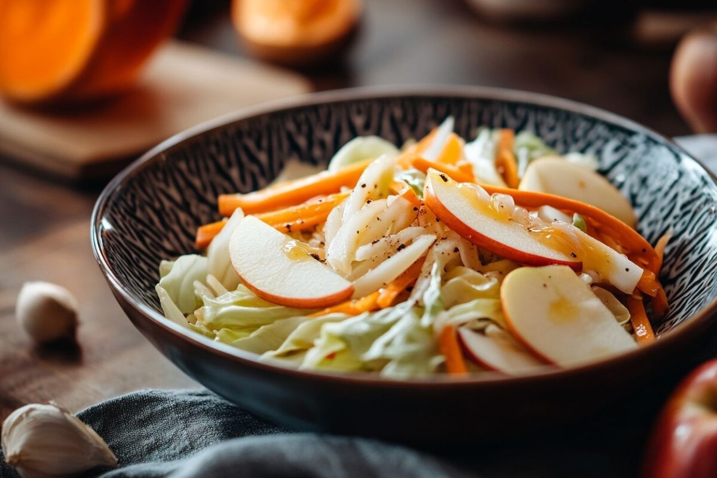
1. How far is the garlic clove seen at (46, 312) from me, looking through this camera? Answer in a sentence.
The camera is separated from the garlic clove seen at (46, 312) by 489 mm.
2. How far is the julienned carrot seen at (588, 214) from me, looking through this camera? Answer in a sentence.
The camera is separated from the julienned carrot seen at (588, 214) by 447 mm.
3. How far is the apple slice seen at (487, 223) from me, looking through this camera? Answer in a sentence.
The camera is separated from the apple slice seen at (487, 223) by 416 mm.
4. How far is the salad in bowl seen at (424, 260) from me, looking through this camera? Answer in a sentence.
The camera is separated from the salad in bowl seen at (424, 260) by 417 mm.
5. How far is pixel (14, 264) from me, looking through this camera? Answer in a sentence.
The camera is separated from pixel (14, 264) by 567 mm.
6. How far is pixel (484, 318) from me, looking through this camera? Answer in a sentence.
The camera is separated from pixel (484, 318) by 394 mm.
